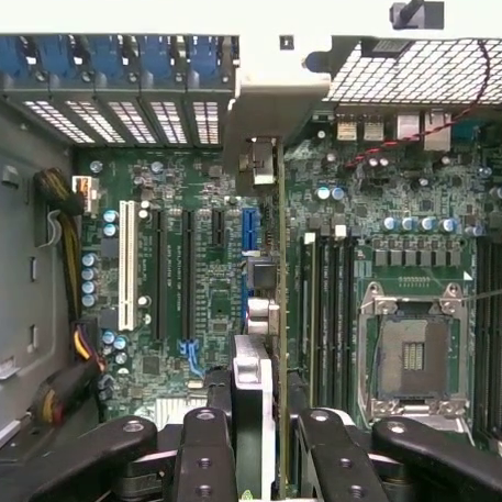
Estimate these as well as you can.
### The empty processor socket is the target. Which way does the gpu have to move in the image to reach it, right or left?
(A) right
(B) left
A

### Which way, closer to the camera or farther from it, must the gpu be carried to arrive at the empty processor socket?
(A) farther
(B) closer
A

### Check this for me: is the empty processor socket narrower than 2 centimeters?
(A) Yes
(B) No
B

